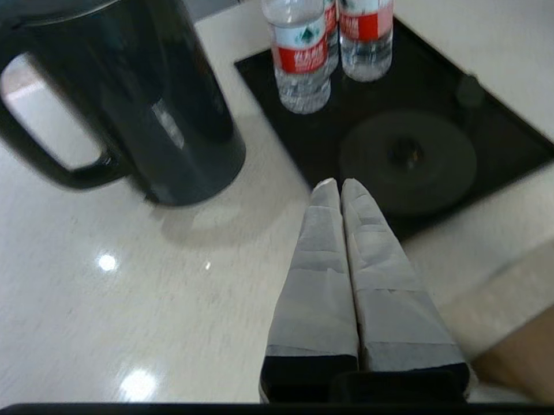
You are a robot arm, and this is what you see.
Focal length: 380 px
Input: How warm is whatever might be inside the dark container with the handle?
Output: I can't tell its temperature from a photo.
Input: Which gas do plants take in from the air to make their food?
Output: Carbon dioxide
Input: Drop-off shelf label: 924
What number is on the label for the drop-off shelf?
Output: 924
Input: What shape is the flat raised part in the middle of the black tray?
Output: Round
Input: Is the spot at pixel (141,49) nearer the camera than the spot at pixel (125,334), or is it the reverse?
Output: the spot at pixel (141,49)
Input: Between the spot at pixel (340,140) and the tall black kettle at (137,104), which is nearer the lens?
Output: the tall black kettle at (137,104)
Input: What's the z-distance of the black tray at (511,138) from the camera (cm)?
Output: ~41.3 centimetres
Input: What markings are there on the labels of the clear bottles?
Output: The labels are red and white, with pale lettering on the red part.
